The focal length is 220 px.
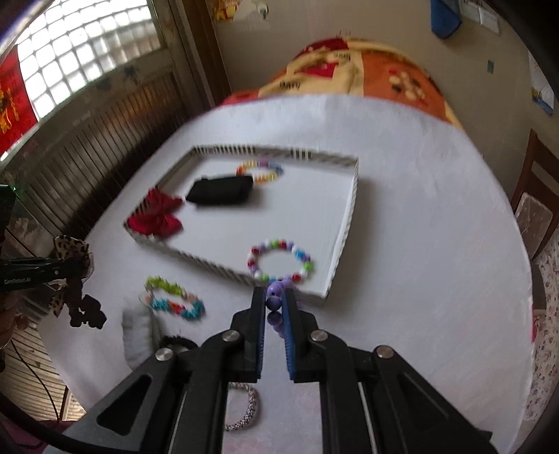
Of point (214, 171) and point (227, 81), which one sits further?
point (227, 81)

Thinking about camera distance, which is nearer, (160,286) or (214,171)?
(160,286)

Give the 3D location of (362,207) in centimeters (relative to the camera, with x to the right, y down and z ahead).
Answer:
(13.1, -4.4, 28.2)

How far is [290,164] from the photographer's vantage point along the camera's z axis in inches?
13.93

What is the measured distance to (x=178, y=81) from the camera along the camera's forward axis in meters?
0.557

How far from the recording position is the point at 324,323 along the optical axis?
20.4 centimetres

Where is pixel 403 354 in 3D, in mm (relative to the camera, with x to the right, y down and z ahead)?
(137, 120, 166)

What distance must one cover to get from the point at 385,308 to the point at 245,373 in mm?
192

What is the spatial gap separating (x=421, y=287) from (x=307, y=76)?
0.522 m

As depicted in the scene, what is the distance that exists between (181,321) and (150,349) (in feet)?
0.188

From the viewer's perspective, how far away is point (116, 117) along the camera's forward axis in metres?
0.421

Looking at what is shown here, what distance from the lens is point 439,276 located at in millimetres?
203

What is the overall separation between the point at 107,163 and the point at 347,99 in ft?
2.095

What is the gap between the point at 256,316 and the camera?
91mm

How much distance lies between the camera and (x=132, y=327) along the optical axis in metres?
0.194

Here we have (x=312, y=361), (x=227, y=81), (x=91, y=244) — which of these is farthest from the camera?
(x=227, y=81)

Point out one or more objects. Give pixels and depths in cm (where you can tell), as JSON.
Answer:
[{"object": "black scrunchie", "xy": [175, 341], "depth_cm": 20.4}, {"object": "striped-rim tray", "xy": [346, 222]}, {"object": "white scrunchie", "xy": [138, 332], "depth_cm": 18.8}, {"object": "patterned blanket", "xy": [349, 70], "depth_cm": 40.0}, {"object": "braided band", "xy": [245, 409]}, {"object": "purple bead bracelet", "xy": [276, 293]}]

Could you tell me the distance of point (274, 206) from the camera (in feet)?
1.008
